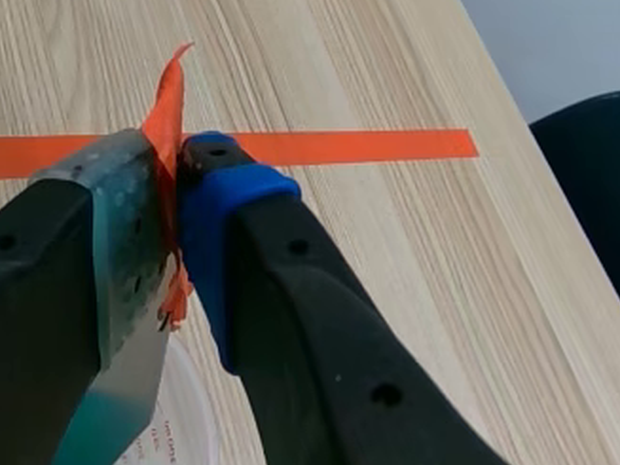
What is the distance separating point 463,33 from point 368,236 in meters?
0.212

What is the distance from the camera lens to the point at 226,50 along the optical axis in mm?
390

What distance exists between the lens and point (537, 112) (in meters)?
1.135

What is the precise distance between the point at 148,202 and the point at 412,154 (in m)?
0.328

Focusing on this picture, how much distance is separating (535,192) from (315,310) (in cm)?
42.6

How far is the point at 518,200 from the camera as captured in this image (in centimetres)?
46.8

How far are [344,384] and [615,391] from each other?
0.408 meters

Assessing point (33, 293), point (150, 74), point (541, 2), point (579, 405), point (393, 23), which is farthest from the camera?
point (541, 2)

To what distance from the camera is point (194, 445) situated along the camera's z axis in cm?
29.0

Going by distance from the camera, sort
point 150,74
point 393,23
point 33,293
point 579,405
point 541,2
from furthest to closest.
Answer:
point 541,2, point 393,23, point 579,405, point 150,74, point 33,293

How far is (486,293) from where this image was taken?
0.416m

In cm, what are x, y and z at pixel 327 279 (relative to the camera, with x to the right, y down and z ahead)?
(0.2, 0.5, 8.6)

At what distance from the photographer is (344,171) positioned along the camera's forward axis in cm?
39.7

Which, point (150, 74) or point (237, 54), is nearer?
point (150, 74)

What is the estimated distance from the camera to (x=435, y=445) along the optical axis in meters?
0.065

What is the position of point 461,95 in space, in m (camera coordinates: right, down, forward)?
(0.098, -0.089, 0.486)

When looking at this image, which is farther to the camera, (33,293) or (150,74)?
(150,74)

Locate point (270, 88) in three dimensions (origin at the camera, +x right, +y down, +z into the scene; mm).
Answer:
(-22, -78, 395)

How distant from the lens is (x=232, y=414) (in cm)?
30.4

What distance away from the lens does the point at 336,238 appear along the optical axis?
14.73 inches

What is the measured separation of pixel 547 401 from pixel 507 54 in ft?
2.480

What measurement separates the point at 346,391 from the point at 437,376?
310 millimetres

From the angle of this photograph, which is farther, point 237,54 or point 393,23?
point 393,23
